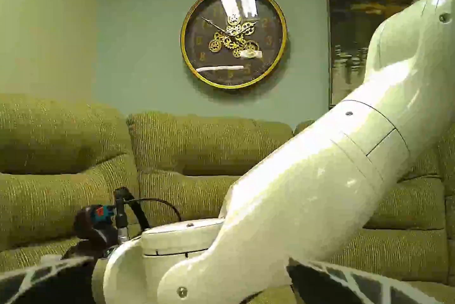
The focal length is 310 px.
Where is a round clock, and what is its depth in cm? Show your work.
Pixel: (233, 31)
Edges: (180, 36), (286, 36)
Size in pixels = 286 - 180 = 106 px
Actual size ~ 59.1 cm
Depth = focal length * actual size / size in pixels = 310 * 59.1 / 106 = 172.8 cm
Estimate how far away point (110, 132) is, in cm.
109.9
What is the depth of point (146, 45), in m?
1.88
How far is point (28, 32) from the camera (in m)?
1.41
